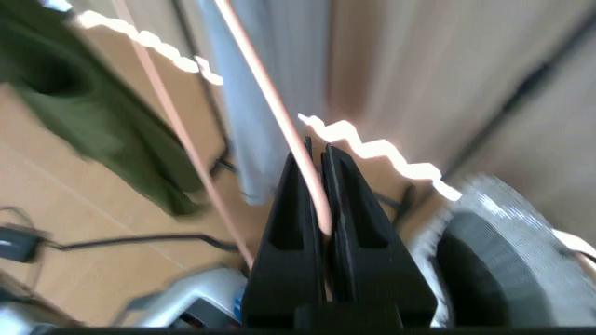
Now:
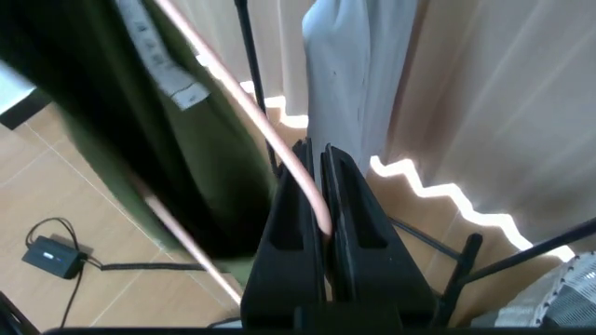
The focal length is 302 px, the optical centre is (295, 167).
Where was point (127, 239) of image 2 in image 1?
[86, 220]
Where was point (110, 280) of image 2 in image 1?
[72, 260]
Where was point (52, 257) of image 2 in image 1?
[9, 244]
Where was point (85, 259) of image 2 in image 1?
[43, 242]
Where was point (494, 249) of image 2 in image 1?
[428, 200]
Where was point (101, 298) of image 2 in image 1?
[64, 277]
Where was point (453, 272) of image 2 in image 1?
[394, 218]
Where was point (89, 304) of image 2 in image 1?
[53, 285]
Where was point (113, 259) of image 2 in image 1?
[72, 240]
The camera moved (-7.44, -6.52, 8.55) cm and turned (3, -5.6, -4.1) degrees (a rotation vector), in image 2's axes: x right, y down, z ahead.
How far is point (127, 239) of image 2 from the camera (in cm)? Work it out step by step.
Same point in image 1: (86, 220)
Lens distortion: small
Corrected for the turn = (86, 220) rotated by (-3, 5.6, 4.1) degrees = (122, 219)
Shift in y = 219 - 239 = -20 px
Pixels from centre = 219 - 167 = 52 px
Depth = (focal length * move down - pixels from centre * move ahead) / shift = (302 * (-6.52) - 52 * 8.55) / (-20) = (-1969.04 - 444.6) / (-20) = -2413.64 / (-20) = 120.7 cm
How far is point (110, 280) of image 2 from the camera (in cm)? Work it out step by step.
Same point in image 1: (72, 260)
Lens distortion: small
Corrected for the turn = (72, 260) rotated by (-3, 5.6, 4.1) degrees = (106, 256)
Shift in y = 256 - 280 = -24 px
Pixels from centre = 256 - 167 = 89 px
Depth = (focal length * move down - pixels from centre * move ahead) / shift = (302 * (-6.52) - 89 * 8.55) / (-24) = (-1969.04 - 760.95) / (-24) = -2729.99 / (-24) = 113.7 cm
